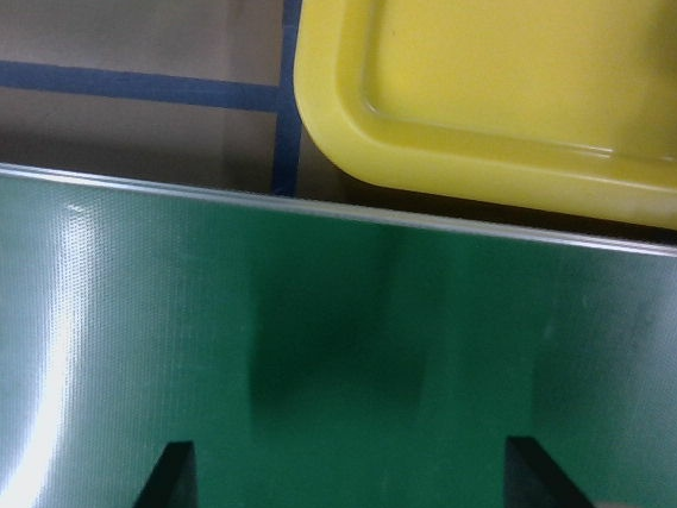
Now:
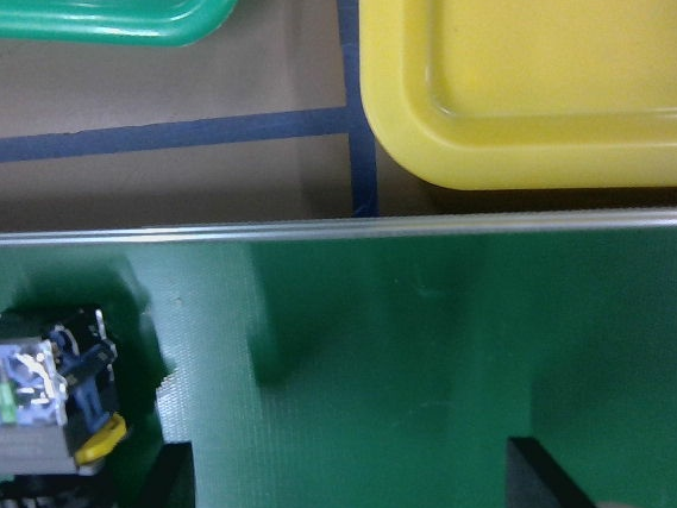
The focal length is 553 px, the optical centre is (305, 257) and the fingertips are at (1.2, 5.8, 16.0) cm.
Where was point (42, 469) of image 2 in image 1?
out of view
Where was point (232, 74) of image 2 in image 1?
[169, 32]
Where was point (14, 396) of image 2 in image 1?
out of view
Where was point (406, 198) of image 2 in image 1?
[322, 185]
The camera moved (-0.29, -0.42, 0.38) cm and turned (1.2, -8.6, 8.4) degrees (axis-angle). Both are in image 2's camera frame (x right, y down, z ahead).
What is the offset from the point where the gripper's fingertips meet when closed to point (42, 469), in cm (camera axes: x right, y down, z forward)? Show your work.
Match in image 1: out of view, so can't triangulate
Depth ≈ 15.3 cm
Right of the camera = (x - centre x) × depth / focal length = (42 - 305) × 15.3 / 553 = -7.3 cm
Down from the camera = (y - centre y) × depth / focal length = (469 - 257) × 15.3 / 553 = 5.9 cm
Offset = (right, down, depth) - fingertips = (-7.3, 5.9, 15.3) - (1.2, 5.8, 16.0) = (-8.5, 0.1, -0.7) cm
Between the fingers? no
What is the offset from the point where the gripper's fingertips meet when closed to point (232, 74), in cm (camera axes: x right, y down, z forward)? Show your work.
Match in image 1: (169, 32)
Lens distortion: small
With the camera's turn undone = (169, 32) rotated by (-1.2, 8.6, -8.4) degrees = (226, 67)
Parallax in y = 67 - 74 = -7 px, too small to triangulate
Depth ≈ 21.4 cm
Right of the camera = (x - centre x) × depth / focal length = (232 - 305) × 21.4 / 553 = -2.8 cm
Down from the camera = (y - centre y) × depth / focal length = (74 - 257) × 21.4 / 553 = -7.1 cm
Offset = (right, down, depth) - fingertips = (-2.8, -7.1, 21.4) - (1.2, 5.8, 16.0) = (-4.0, -12.9, 5.4) cm
Between the fingers? no
